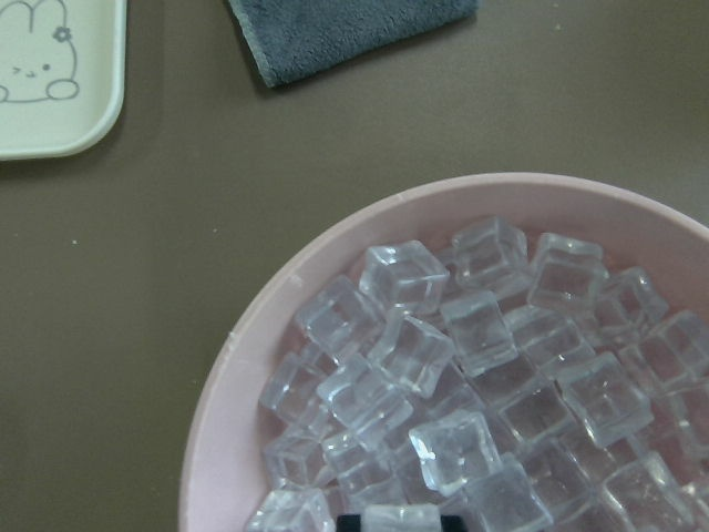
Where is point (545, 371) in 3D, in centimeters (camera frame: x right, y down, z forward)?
(7.0, 4.0, 19.0)

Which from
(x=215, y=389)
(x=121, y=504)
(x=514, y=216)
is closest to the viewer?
(x=215, y=389)

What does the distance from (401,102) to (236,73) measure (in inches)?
3.61

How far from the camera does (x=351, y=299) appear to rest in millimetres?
184

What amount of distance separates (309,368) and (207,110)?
0.164 metres

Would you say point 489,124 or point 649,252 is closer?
point 649,252

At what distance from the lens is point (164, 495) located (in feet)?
0.809

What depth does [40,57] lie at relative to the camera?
0.941 ft

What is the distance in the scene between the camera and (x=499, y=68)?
0.889 feet

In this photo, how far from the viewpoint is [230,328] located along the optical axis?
0.258 metres

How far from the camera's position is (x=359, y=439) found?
18.7 cm

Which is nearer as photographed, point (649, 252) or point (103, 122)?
point (649, 252)

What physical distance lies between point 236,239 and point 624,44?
227 mm

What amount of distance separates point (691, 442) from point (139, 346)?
0.796 ft

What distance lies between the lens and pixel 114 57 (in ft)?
0.907

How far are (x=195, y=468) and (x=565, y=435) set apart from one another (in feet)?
0.425

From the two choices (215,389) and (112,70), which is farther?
(112,70)

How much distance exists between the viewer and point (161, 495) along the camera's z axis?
0.247 m

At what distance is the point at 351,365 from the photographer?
18.8 cm

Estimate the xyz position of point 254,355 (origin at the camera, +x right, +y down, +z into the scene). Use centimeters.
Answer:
(-3.4, 3.0, 17.0)

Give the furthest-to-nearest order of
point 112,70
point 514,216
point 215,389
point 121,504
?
point 112,70
point 121,504
point 514,216
point 215,389

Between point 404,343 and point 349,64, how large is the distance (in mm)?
164

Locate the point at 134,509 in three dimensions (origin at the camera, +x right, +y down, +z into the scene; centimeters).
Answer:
(-10.7, 11.8, 24.6)
